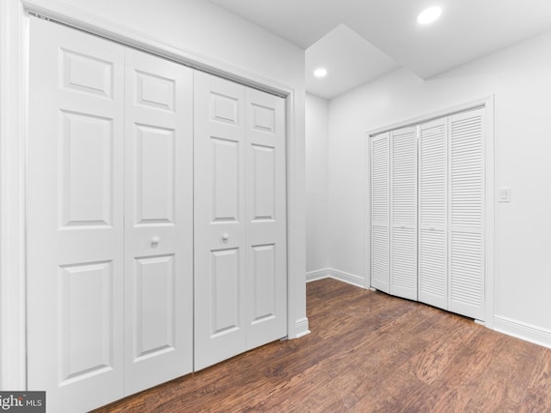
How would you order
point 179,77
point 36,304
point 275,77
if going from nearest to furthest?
point 36,304 → point 179,77 → point 275,77

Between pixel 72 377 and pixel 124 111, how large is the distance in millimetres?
1421

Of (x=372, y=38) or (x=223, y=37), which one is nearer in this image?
(x=223, y=37)

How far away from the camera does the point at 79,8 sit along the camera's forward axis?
1.39m

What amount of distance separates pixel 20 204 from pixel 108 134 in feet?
1.67

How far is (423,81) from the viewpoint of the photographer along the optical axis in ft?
9.30

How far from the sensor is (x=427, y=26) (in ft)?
6.64

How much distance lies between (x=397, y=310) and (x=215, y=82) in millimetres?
2719

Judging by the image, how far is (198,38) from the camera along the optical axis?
5.71 ft

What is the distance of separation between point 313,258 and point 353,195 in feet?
3.59

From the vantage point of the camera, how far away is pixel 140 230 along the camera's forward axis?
1.57m

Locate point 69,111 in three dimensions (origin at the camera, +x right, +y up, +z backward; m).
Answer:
(-1.03, 0.48, -1.38)

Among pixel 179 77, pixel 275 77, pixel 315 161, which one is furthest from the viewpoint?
pixel 315 161

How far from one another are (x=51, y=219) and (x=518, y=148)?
330 cm

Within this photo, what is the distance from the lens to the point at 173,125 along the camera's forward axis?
1658 millimetres

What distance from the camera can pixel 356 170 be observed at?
3573 millimetres

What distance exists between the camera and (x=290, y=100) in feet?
7.12

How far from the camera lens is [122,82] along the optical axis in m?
1.51

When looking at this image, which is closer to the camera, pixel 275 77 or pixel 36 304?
pixel 36 304

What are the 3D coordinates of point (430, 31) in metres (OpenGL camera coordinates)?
(1.26, 1.42, -2.08)

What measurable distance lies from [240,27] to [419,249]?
108 inches

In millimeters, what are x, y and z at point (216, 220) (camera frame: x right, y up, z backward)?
(-403, -95, -1849)

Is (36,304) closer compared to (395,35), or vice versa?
(36,304)
